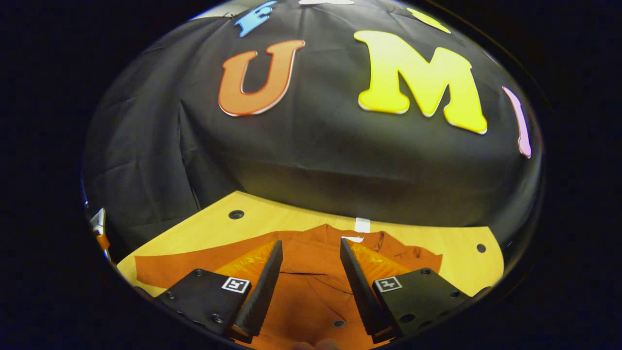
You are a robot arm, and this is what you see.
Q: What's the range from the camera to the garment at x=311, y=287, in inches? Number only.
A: 9.2
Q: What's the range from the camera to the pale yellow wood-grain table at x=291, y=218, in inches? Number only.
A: 18.8
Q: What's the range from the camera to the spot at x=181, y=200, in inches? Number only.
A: 20.1
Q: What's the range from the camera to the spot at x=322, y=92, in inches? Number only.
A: 12.4
